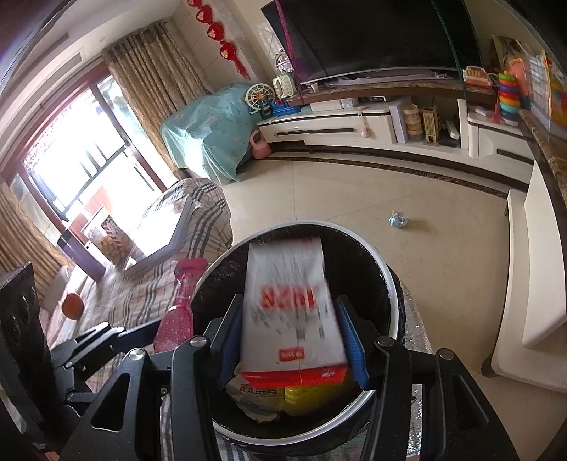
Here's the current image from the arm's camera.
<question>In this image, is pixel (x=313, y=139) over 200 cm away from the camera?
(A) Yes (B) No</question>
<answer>B</answer>
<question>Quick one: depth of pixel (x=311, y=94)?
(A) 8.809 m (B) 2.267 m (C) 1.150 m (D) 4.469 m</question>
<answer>C</answer>
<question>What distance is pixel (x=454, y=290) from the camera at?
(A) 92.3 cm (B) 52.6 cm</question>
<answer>B</answer>
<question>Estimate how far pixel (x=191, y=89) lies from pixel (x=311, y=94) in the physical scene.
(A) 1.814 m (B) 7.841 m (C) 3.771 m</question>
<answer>A</answer>
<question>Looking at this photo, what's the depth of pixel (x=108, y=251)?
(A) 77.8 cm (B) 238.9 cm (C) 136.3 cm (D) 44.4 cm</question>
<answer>D</answer>
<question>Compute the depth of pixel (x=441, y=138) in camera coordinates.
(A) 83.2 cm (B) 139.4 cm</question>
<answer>A</answer>
